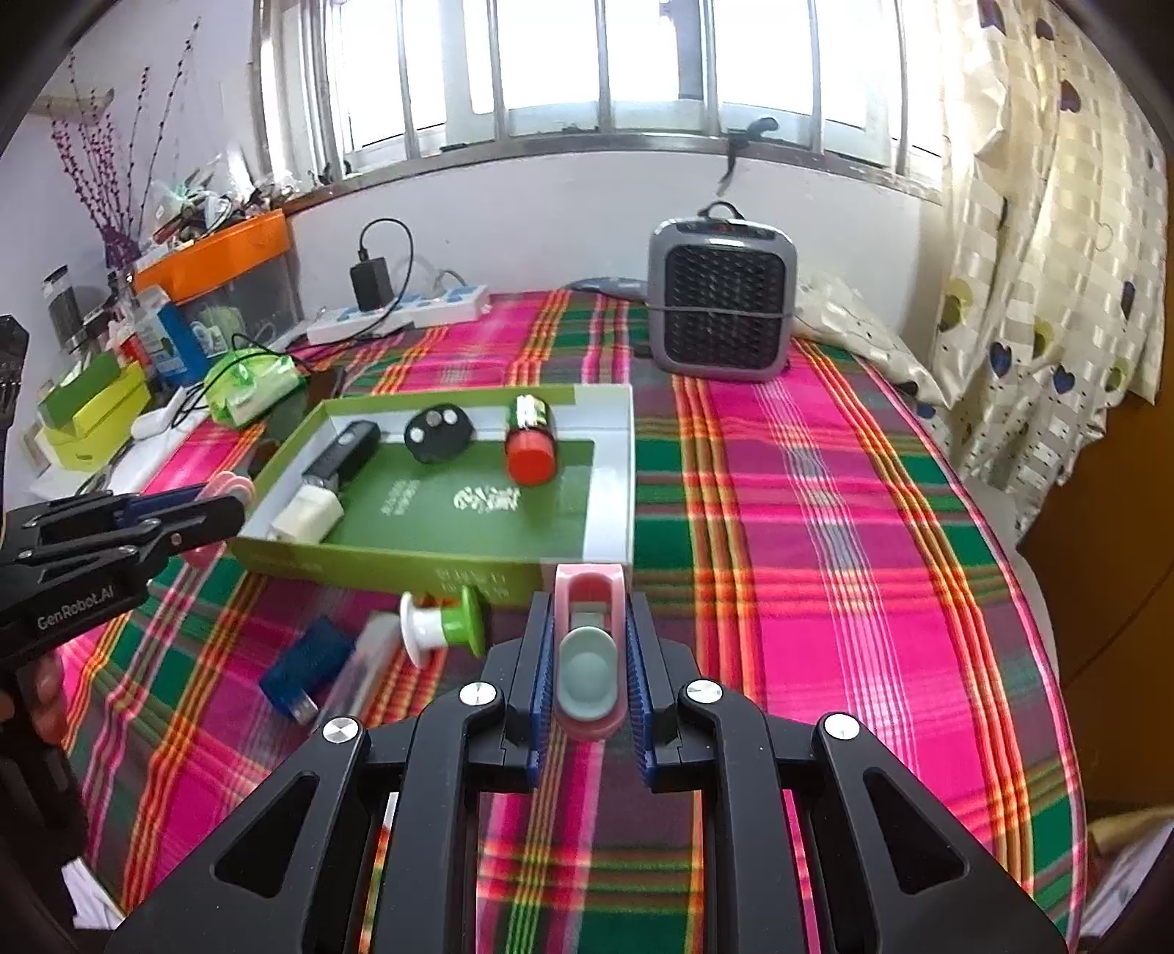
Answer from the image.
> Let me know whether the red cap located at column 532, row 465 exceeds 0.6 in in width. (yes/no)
yes
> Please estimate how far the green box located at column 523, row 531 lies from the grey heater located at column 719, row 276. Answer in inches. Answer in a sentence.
Measured in 3D, the distance from the green box located at column 523, row 531 to the grey heater located at column 719, row 276 is 9.0 in.
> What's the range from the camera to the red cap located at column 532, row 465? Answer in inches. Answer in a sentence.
The distance from the camera to the red cap located at column 532, row 465 is 10.0 in.
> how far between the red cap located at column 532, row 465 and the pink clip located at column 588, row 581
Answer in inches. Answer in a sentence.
In the real scene, the red cap located at column 532, row 465 and the pink clip located at column 588, row 581 are separated by 5.7 in, point to point.
